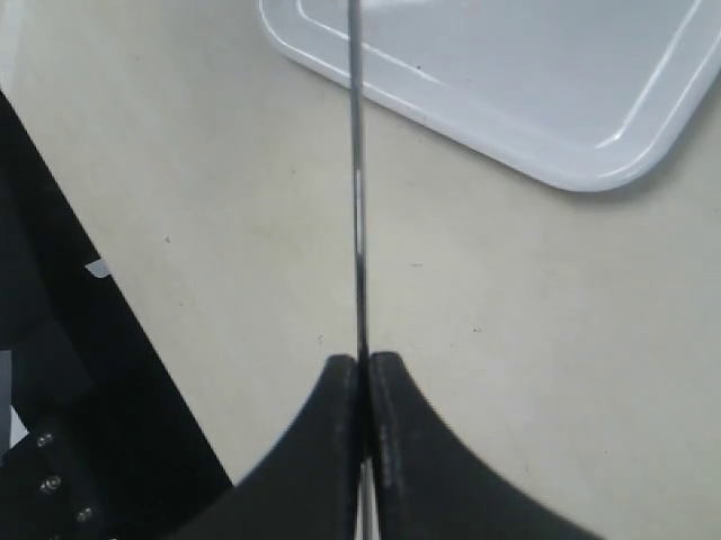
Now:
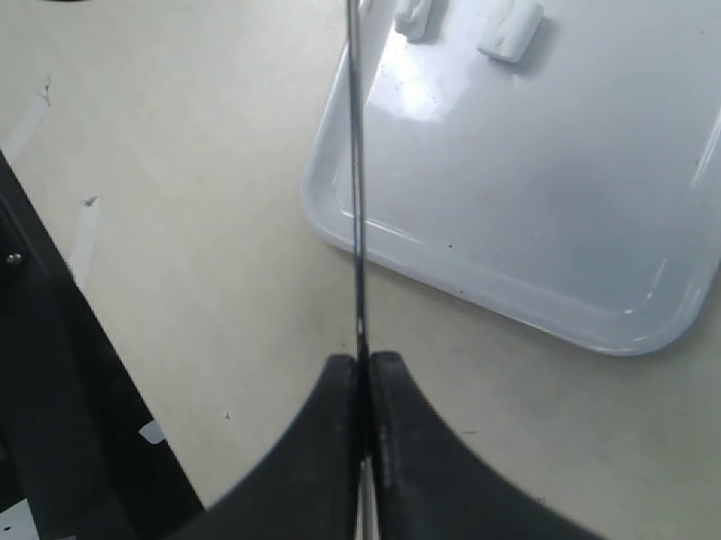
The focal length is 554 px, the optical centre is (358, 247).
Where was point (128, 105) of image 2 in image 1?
out of view
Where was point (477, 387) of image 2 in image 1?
[429, 220]
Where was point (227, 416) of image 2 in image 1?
[168, 240]
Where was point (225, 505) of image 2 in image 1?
on the gripper
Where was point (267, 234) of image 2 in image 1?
[217, 43]
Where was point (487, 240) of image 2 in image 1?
[460, 61]
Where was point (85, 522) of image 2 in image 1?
[26, 344]
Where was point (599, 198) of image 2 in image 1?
[590, 18]
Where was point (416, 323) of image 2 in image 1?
[374, 151]
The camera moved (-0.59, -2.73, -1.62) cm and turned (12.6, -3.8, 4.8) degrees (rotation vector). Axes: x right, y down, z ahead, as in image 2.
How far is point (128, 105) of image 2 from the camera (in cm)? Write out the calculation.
Match in image 1: out of view, so can't triangulate
Depth by eye ≈ 39.4 cm
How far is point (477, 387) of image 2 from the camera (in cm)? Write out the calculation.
Match in image 1: (429, 220)
Lens distortion: small
Corrected for the turn = (429, 220) rotated by (-12.6, 3.8, -4.8) degrees = (471, 335)
Shift in y = 335 - 387 = -52 px
Pixels from centre = 335 - 247 = 88 px
Depth = (focal length × move down - pixels from centre × move ahead) / shift = (554 × (-2.73) - 88 × (-1.62)) / (-52) = (-1512.42 - (-142.56)) / (-52) = -1369.86 / (-52) = 26.3 cm
